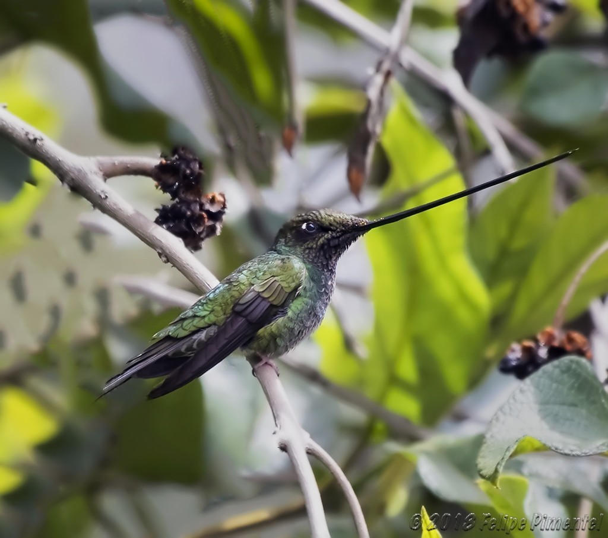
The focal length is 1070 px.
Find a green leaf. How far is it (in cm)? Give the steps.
Position in the image: (419, 287)
Edge pixels: (409, 100), (416, 421)
Size in the image = sqrt((416 - 409)^2 + (421 - 100)^2) = 321 px
Real size: about 15.8 cm
Depth = focal length * real size / size in the image = 1070 * 15.8 / 321 = 52.7 cm
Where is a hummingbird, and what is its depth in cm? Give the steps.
Position in the image: (266, 296)
Edge pixels: (101, 394), (568, 154)
Size in the image = sqrt((568 - 101)^2 + (394 - 154)^2) = 525 px
Real size: about 19.4 cm
Depth = focal length * real size / size in the image = 1070 * 19.4 / 525 = 39.5 cm
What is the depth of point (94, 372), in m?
0.496
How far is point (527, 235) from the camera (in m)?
0.541
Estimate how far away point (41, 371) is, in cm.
49.7
